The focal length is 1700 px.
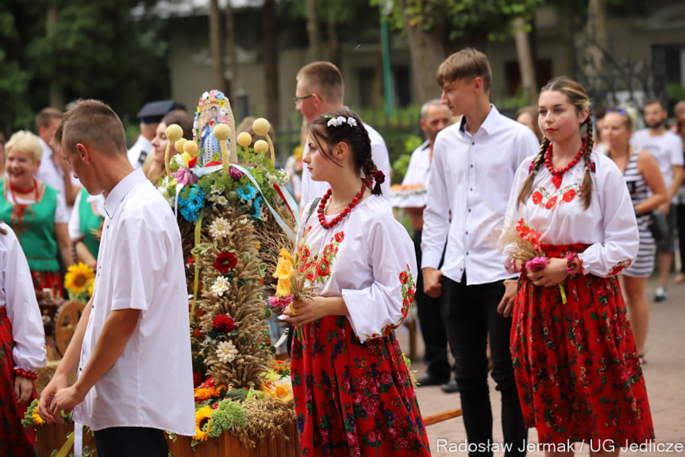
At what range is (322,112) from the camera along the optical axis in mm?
10422

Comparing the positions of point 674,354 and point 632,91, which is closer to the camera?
point 674,354

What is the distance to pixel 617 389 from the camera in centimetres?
816

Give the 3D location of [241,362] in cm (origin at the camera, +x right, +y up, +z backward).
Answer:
(-53, -70, -887)

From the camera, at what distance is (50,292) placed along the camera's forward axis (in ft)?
42.6

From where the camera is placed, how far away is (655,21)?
64125mm

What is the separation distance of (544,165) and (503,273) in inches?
26.7

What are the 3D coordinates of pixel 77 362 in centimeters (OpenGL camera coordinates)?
(-102, -51, -651)

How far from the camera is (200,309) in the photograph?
30.1 ft

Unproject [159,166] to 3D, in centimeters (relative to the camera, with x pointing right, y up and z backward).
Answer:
(-117, 40, -1085)

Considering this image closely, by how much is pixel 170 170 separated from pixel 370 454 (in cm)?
319

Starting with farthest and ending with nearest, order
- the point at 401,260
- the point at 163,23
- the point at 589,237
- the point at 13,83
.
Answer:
the point at 163,23
the point at 13,83
the point at 589,237
the point at 401,260

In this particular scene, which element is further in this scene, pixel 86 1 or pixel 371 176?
pixel 86 1

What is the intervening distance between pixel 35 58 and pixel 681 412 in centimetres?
4673

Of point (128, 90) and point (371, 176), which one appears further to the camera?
point (128, 90)

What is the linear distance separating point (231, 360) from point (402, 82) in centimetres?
6214

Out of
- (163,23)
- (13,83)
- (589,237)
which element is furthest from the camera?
(163,23)

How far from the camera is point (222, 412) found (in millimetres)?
8078

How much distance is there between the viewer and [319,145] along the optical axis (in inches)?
281

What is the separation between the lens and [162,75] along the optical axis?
6694 centimetres

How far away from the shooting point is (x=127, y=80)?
6225cm

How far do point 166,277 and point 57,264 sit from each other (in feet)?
28.6

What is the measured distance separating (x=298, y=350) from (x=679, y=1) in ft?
194
